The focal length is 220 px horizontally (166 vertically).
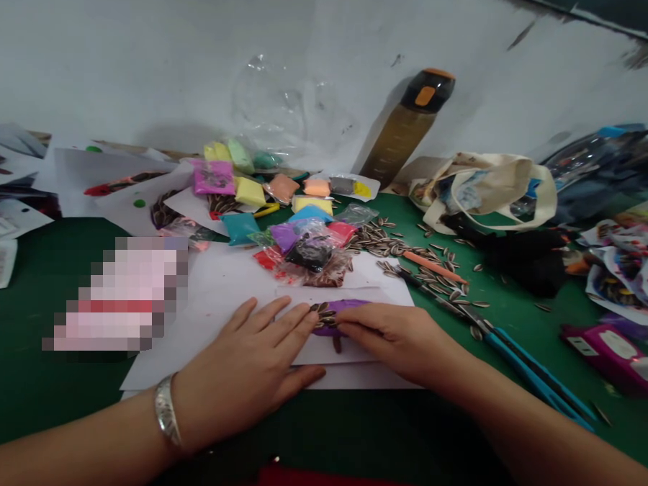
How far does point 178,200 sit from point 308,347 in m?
0.30

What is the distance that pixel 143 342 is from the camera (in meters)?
0.19

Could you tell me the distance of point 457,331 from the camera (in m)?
0.29

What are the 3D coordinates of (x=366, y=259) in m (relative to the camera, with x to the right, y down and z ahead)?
(0.064, 0.034, 0.339)

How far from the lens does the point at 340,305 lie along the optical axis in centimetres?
27.3

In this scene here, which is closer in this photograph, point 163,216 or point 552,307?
point 163,216

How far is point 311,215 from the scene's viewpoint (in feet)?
1.11

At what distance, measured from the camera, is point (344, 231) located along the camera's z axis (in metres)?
0.34

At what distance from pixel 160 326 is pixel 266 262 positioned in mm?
139

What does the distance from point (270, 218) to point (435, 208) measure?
30.6cm

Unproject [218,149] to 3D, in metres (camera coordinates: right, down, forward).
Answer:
(-0.175, -0.205, 0.369)

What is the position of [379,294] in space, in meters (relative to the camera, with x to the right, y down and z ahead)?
(0.072, 0.090, 0.293)

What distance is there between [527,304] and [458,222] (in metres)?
0.20

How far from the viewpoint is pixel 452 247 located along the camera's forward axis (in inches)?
16.14

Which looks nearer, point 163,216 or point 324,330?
point 324,330

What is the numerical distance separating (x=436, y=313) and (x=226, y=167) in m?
0.41

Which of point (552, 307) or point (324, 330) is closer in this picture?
point (324, 330)

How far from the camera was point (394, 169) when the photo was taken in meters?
0.47

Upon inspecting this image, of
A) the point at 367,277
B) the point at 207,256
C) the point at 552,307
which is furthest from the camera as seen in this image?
the point at 552,307

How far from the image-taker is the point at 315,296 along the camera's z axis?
274mm

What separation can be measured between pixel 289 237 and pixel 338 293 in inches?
4.65

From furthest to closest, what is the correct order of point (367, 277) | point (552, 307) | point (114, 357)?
point (552, 307), point (367, 277), point (114, 357)

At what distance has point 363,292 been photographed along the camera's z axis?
0.29 m
